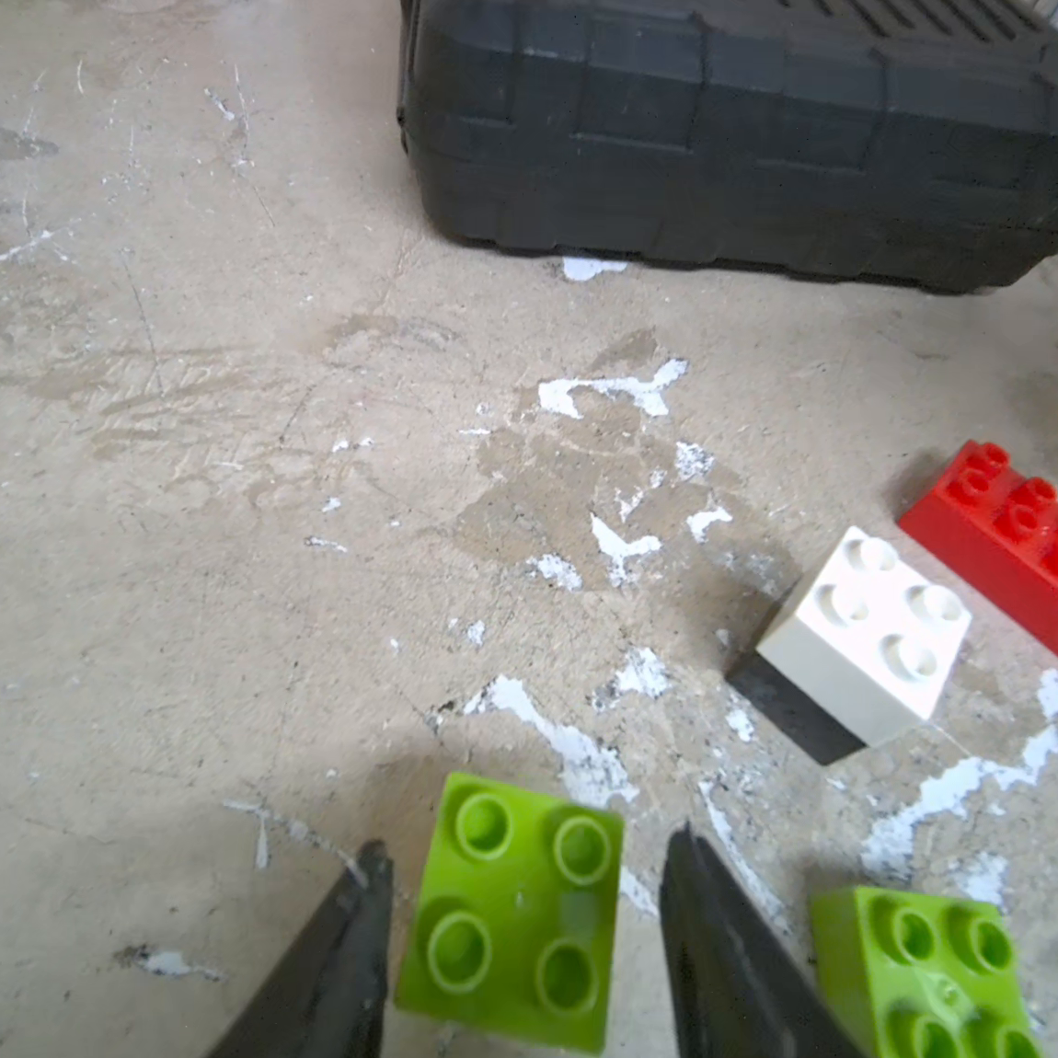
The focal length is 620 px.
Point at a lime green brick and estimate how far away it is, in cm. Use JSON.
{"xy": [513, 930], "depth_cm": 9.2}
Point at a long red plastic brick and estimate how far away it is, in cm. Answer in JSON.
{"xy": [1035, 554], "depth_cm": 18.3}
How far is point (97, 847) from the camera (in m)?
0.124
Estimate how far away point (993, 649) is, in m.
0.186
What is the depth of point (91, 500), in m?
0.162
